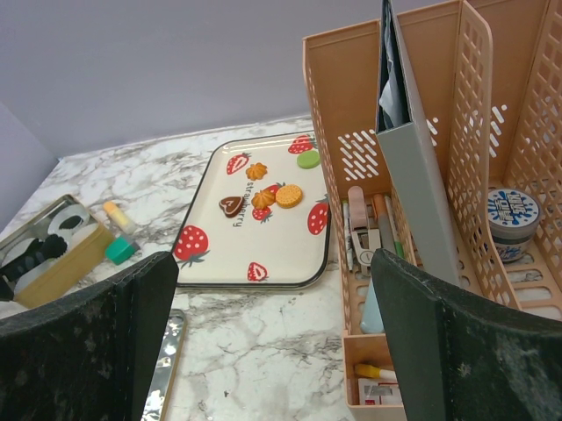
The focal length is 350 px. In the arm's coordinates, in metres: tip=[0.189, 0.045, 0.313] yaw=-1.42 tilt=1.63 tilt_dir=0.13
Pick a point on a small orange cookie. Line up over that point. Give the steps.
Small orange cookie: at (290, 195)
Where the gripper would land: (343, 400)
Error right in the image ≈ -0.058 m
Error up in the image ≈ 0.346 m
Image right, in the arm's axes = (cos(yaw), sin(yaw)) = (cos(-1.42), sin(-1.42)) = (0.150, -0.989)
Image up, in the arm's axes = (-sin(yaw), cos(yaw)) = (0.989, 0.150)
Move = error right × image right + error up × image up = -0.058 × (0.150, -0.989) + 0.346 × (0.989, 0.150) = (0.333, 0.109) m
Target = tip + move = (0.189, 0.045) + (0.333, 0.109) = (0.522, 0.154) m
Length of the move = √(0.333² + 0.109²) = 0.350 m
Lined up before the move (within 0.02 m)? 0.350 ≥ 0.02, so no
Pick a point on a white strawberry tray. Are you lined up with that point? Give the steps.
White strawberry tray: at (274, 247)
Where the gripper would land: (343, 400)
Error right in the image ≈ -0.089 m
Error up in the image ≈ 0.247 m
Image right, in the arm's axes = (cos(yaw), sin(yaw)) = (cos(-1.42), sin(-1.42)) = (0.150, -0.989)
Image up, in the arm's axes = (-sin(yaw), cos(yaw)) = (0.989, 0.150)
Move = error right × image right + error up × image up = -0.089 × (0.150, -0.989) + 0.247 × (0.989, 0.150) = (0.231, 0.125) m
Target = tip + move = (0.189, 0.045) + (0.231, 0.125) = (0.420, 0.170) m
Length of the move = √(0.231² + 0.125²) = 0.263 m
Lined up (within 0.02 m)? 0.263 ≥ 0.02, so no
